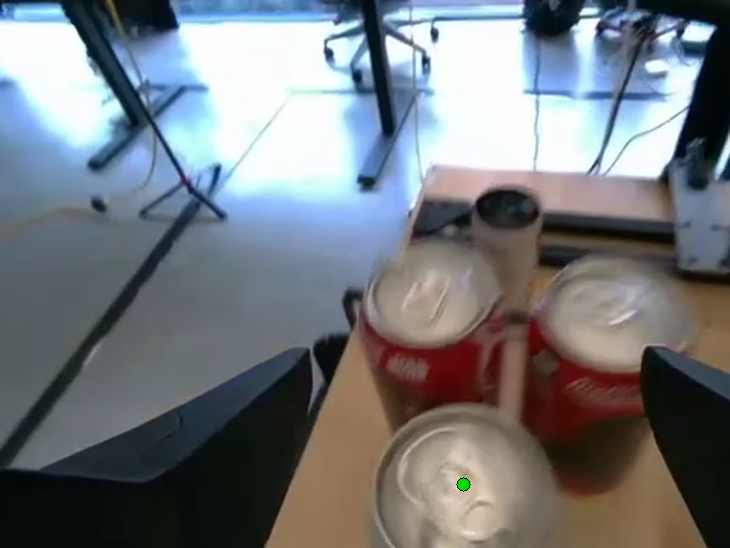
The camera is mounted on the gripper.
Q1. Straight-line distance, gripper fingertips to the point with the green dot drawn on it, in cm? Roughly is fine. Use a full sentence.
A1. From the end effector fingertips to the point with the green dot drawn on it it is 7 cm.

